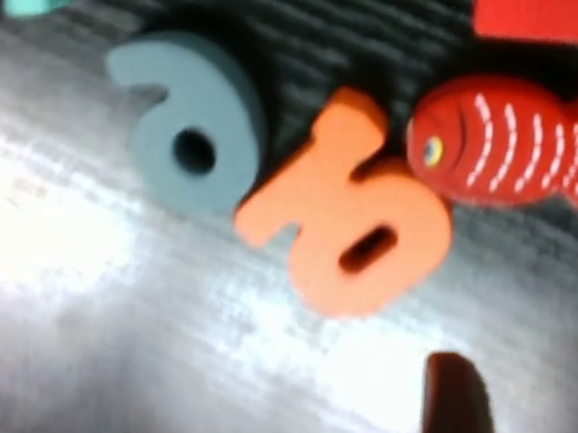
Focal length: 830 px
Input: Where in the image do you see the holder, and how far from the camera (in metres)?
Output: I don't see any holder in this image.
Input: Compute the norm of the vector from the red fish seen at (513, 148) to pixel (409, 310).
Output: ~0.050 meters.
